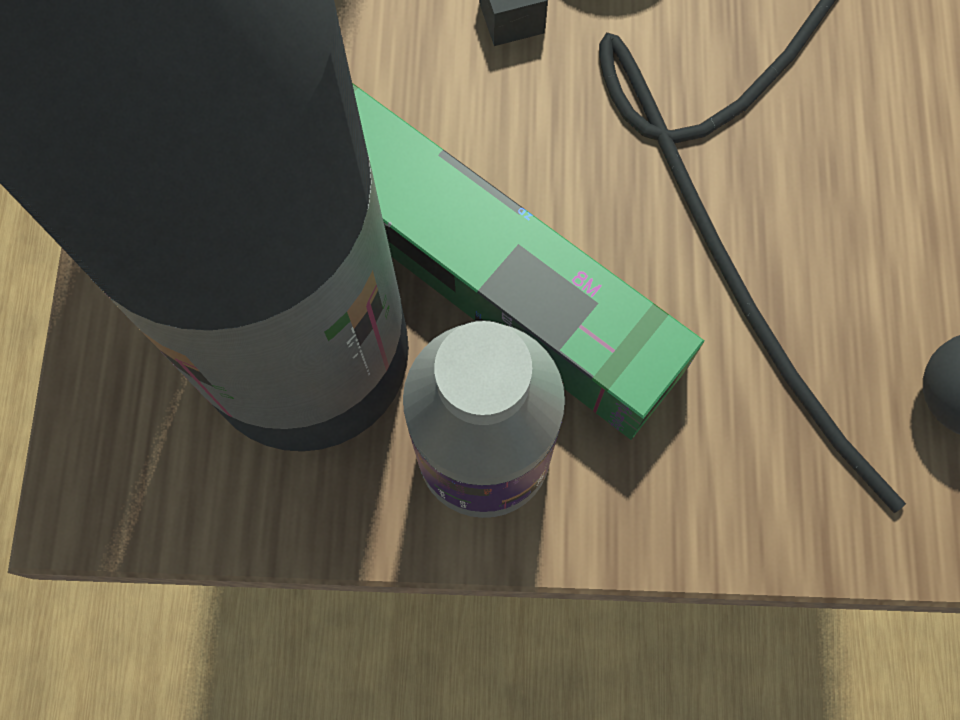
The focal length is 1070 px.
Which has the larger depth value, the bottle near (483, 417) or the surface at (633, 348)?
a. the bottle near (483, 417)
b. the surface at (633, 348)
b. the surface at (633, 348)

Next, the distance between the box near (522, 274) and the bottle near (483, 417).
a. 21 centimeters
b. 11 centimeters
b. 11 centimeters

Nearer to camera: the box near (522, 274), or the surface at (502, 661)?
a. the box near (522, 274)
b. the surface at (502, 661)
a. the box near (522, 274)

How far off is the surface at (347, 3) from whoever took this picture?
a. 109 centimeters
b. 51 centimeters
b. 51 centimeters

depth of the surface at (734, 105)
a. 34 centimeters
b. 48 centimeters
b. 48 centimeters

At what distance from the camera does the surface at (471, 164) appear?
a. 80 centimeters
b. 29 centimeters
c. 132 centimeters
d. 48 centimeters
d. 48 centimeters

